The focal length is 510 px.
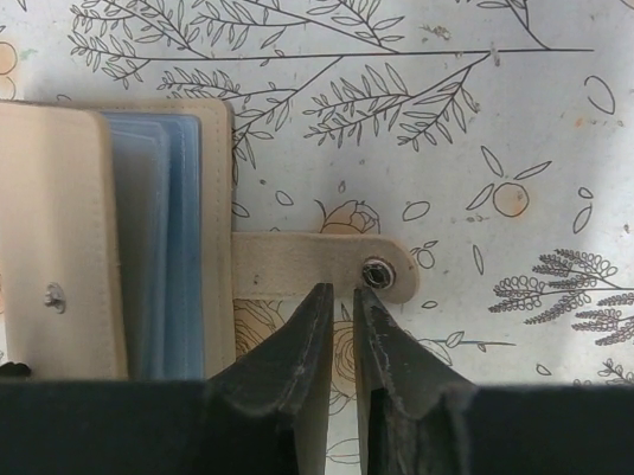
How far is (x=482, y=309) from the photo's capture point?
0.465 feet

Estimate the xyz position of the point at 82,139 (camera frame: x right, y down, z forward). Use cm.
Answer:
(-5.8, -2.4, 13.0)

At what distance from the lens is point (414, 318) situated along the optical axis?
0.148 meters

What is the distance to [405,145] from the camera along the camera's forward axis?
0.462ft

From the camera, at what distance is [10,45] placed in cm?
17.7

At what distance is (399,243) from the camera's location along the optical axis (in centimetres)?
14.6

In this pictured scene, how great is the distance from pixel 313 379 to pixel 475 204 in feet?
0.236

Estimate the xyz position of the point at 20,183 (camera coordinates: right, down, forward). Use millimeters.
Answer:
(-83, -15, 148)

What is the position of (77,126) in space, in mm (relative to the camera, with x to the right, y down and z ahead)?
(-59, -28, 130)

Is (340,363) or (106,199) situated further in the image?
(340,363)

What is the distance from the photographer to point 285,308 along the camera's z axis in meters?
0.161

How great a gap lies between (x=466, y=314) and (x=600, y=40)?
0.258ft

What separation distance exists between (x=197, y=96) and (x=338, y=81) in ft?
0.147

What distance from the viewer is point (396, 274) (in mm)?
147

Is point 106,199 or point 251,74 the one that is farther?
point 251,74

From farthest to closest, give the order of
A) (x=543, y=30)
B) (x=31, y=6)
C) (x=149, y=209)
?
(x=31, y=6)
(x=149, y=209)
(x=543, y=30)

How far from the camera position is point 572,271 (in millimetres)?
132

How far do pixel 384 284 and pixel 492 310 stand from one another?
3.1 cm

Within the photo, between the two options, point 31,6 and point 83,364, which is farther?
point 31,6

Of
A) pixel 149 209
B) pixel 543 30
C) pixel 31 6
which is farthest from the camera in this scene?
pixel 31 6

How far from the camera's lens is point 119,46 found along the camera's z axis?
16.4cm

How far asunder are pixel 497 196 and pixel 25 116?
129 millimetres

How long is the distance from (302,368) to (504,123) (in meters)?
0.086
